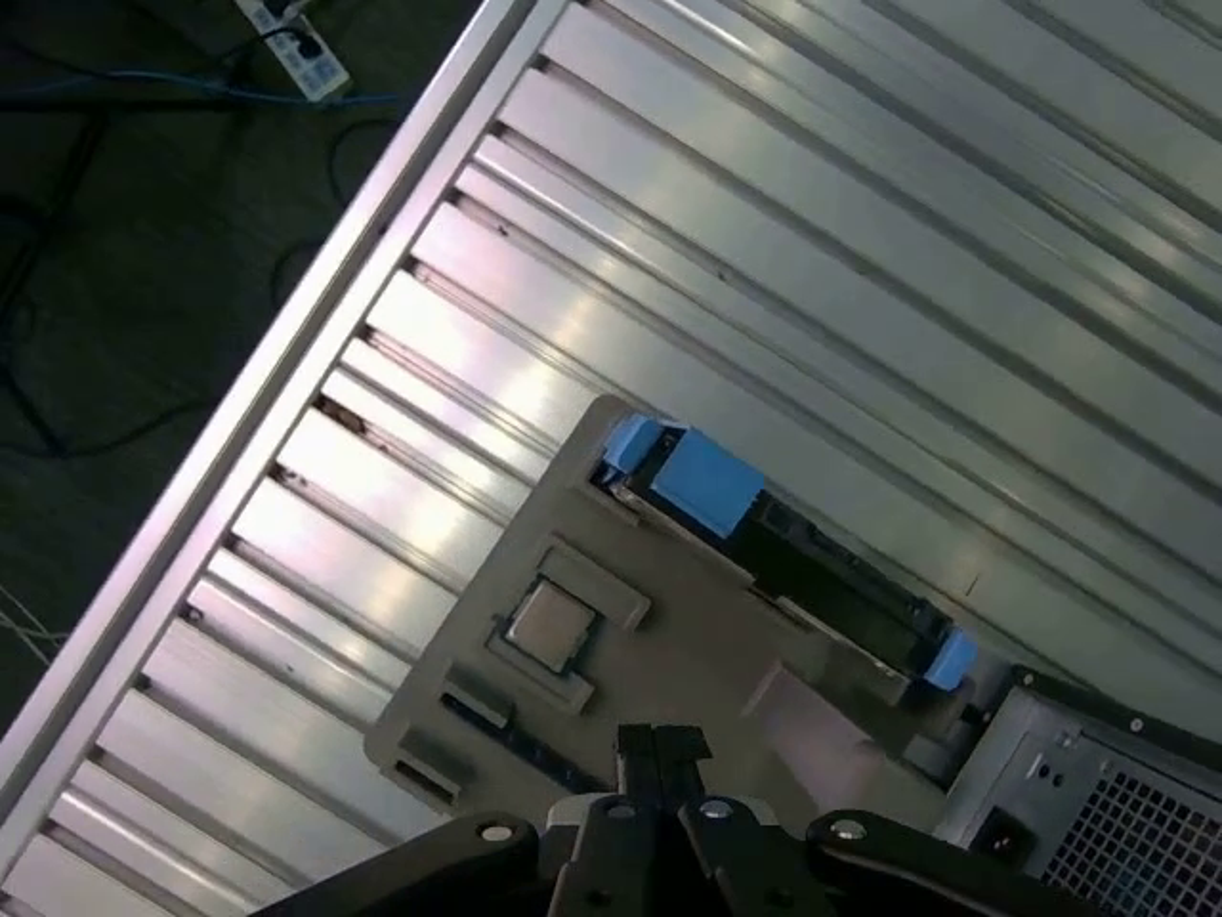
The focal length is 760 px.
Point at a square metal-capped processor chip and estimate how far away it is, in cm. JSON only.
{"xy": [548, 625], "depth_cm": 35.0}
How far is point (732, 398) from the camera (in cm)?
37.1
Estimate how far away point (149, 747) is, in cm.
36.2
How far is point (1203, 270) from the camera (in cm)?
37.7
